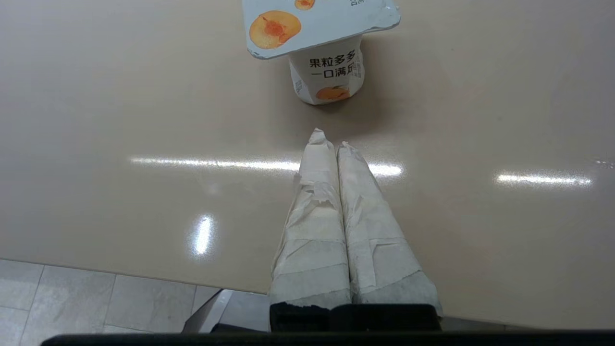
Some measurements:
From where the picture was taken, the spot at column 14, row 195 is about 19cm away.
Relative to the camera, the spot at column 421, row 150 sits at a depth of 16cm.
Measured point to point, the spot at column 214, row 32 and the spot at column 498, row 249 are 21cm apart.
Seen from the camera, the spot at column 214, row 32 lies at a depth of 20cm.
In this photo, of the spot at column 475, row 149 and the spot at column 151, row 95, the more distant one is the spot at column 151, row 95.
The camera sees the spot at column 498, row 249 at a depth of 14cm.
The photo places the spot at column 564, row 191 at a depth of 14cm.
